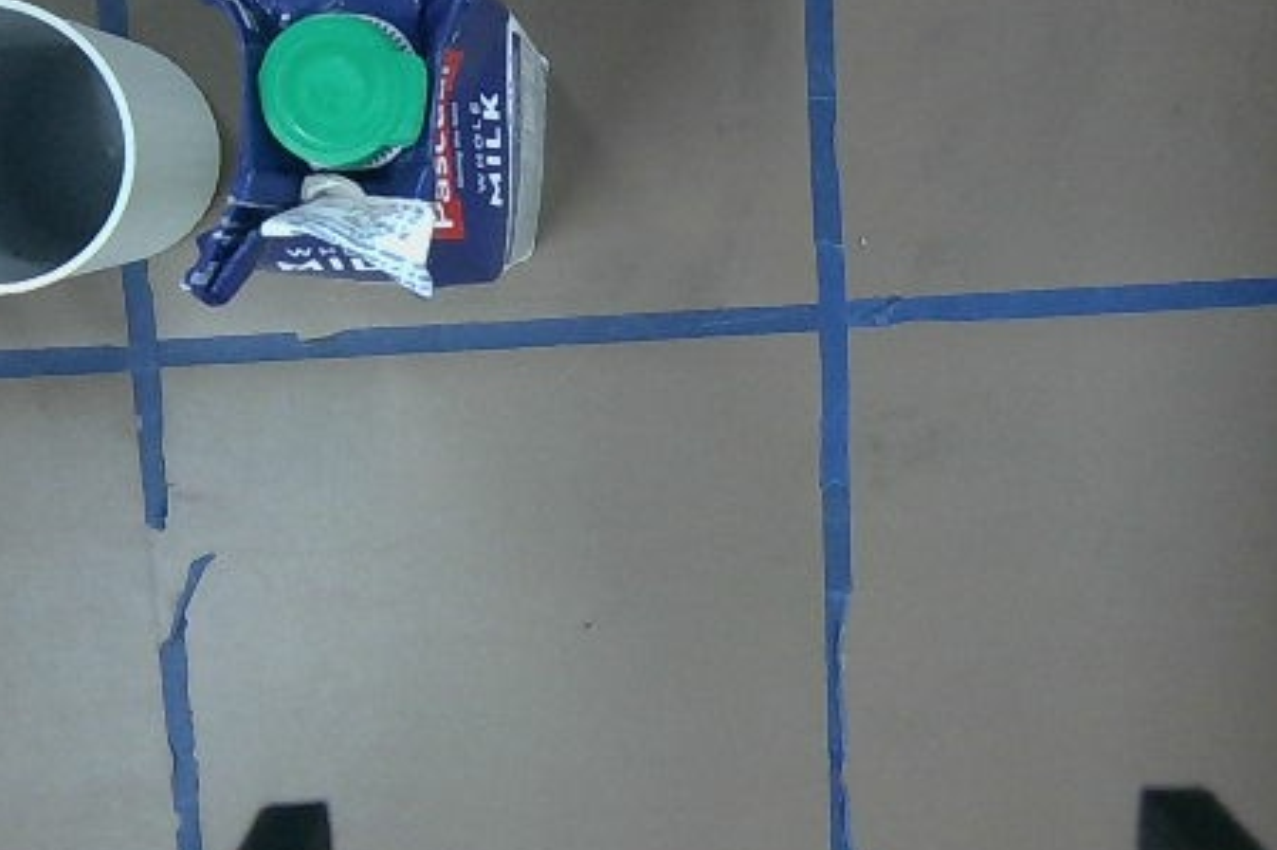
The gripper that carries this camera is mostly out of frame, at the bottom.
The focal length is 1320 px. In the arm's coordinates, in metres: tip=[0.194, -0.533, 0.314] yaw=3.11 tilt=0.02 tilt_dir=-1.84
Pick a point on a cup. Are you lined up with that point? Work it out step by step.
Cup: pixel (18, 149)
Going straight down, the gripper lands at: (661, 446)
Gap right in the image ≈ -0.221 m
Gap up in the image ≈ 0.110 m
Image right, in the arm's axes = (cos(yaw), sin(yaw)) = (cos(3.11), sin(3.11)) = (-1.000, 0.032)
Image up, in the arm's axes = (-sin(yaw), cos(yaw)) = (-0.032, -1.000)
Move = gap right × image right + gap up × image up = -0.221 × (-1.000, 0.032) + 0.110 × (-0.032, -1.000) = (0.217, -0.117) m
Goal = tip + move = (0.194, -0.533) + (0.217, -0.117) = (0.411, -0.650) m
Length of the move = √(0.217² + (-0.117)²) = 0.247 m
Lined up (within 0.02 m)? 0.247 ≥ 0.02, so no
